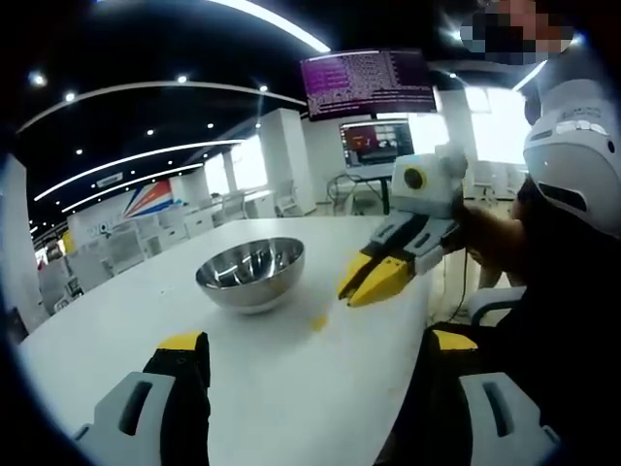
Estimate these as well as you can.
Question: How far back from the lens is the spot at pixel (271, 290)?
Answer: 27.5 cm

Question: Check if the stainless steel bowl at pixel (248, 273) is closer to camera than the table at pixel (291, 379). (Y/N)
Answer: N

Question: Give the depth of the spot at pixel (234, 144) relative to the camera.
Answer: 490.9 cm

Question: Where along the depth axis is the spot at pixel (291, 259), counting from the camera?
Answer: 37.9 cm

